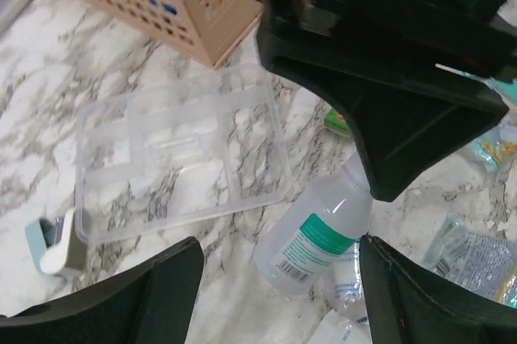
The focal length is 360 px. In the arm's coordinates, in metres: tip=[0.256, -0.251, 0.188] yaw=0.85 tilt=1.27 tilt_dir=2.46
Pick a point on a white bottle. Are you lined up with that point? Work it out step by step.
White bottle: at (327, 217)
Where the gripper would land if lowered straight down: (299, 277)
Gap right in the picture ≈ 0.018 m
Gap up in the picture ≈ 0.028 m
Picture right, in the arm's axes = (cos(yaw), sin(yaw)) = (cos(0.85), sin(0.85)) = (0.660, 0.751)
Picture up, in the arm's axes = (-sin(yaw), cos(yaw)) = (-0.751, 0.660)
Move = gap right × picture right + gap up × picture up = 0.018 × (0.660, 0.751) + 0.028 × (-0.751, 0.660) = (-0.009, 0.032) m
Goal = tip + move = (0.256, -0.251) + (-0.009, 0.032) = (0.247, -0.219) m
Distance to move = √((-0.009)² + 0.032²) = 0.033 m
Lined up (within 0.02 m)? 0.033 ≥ 0.02, so no
